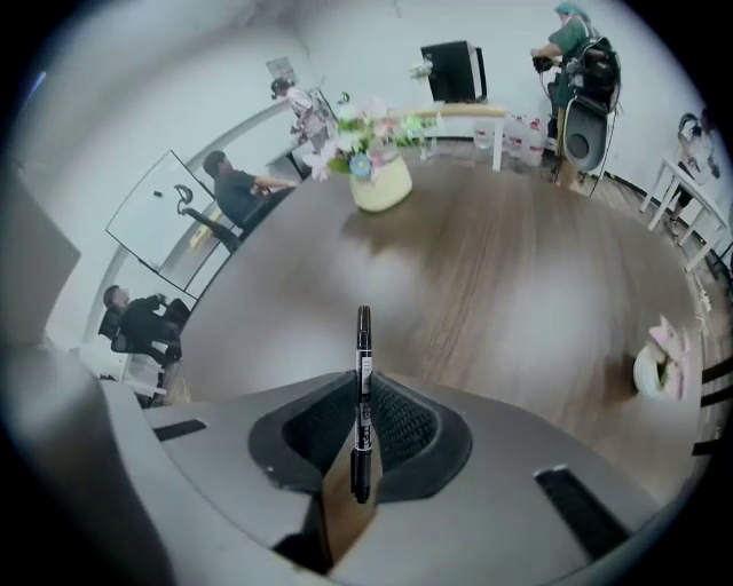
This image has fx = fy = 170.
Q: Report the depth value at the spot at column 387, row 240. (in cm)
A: 29.1 centimetres
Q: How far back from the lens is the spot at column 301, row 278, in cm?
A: 31.7 centimetres
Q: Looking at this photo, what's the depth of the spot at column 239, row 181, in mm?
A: 1162 millimetres
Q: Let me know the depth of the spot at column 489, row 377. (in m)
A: 0.147 metres
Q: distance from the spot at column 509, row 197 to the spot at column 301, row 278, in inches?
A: 17.0 inches
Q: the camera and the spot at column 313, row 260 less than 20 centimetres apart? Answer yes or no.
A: no
